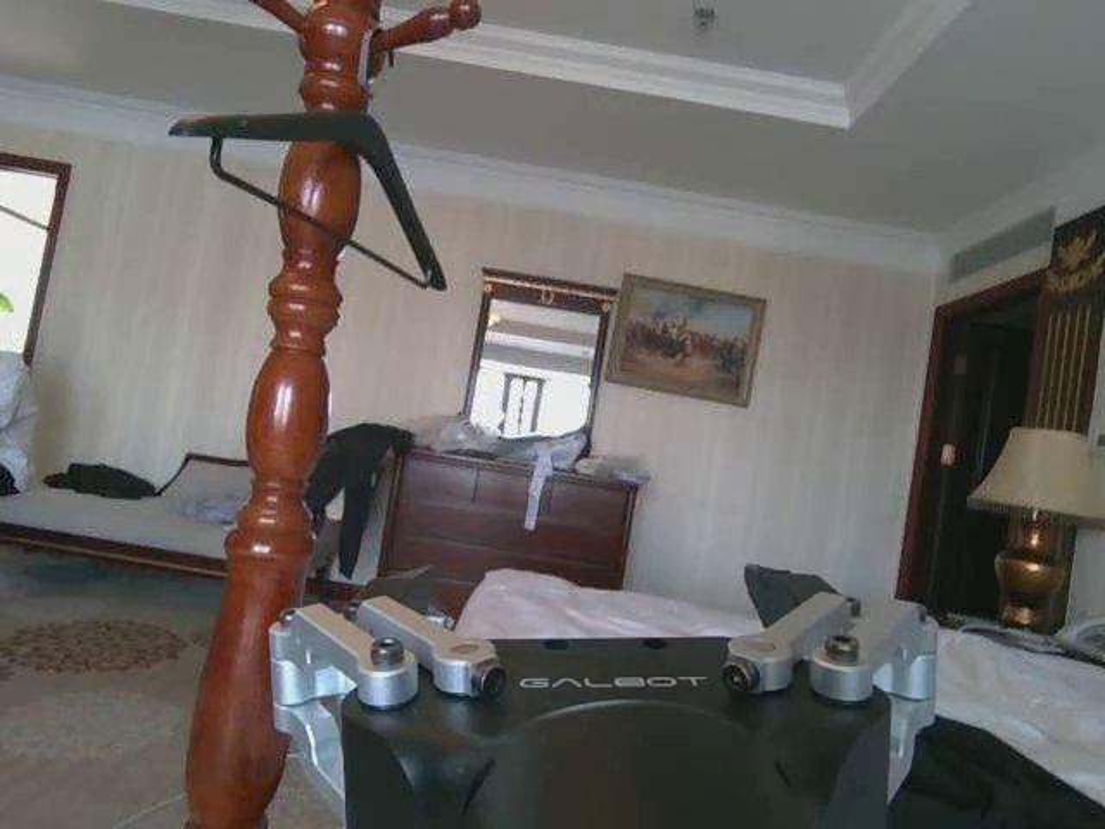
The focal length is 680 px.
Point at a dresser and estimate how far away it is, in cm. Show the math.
Position in the image: (454, 508)
Edge pixels: (385, 525), (624, 561)
Size in pixels = √((624 − 385)² + (561 − 525)²) = 242 px
Real size ≈ 115.4 cm
Distance = focal length × real size / size in pixels = 680 × 115.4 / 242 = 324.3 cm
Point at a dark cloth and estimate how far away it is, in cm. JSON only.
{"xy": [94, 479], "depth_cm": 345.4}
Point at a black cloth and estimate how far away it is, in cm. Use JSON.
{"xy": [351, 458], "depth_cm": 291.5}
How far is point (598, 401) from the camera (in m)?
3.768
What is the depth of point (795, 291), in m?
3.820
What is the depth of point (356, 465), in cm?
289.5
